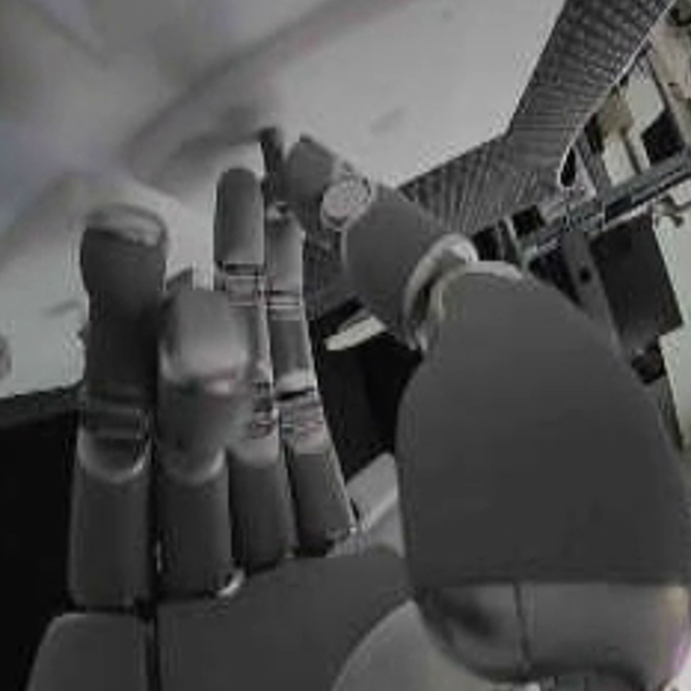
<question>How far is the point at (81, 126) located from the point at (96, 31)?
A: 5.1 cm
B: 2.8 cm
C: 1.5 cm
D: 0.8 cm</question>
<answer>B</answer>
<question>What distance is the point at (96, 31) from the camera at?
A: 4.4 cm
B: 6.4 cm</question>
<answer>B</answer>
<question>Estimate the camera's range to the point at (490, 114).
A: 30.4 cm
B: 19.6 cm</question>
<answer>B</answer>
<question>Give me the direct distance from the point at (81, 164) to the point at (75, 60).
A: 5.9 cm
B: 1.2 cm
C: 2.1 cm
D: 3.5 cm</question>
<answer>D</answer>
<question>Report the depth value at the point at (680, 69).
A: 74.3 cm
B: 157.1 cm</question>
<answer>B</answer>
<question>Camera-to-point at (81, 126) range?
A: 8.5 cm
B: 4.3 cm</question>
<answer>A</answer>
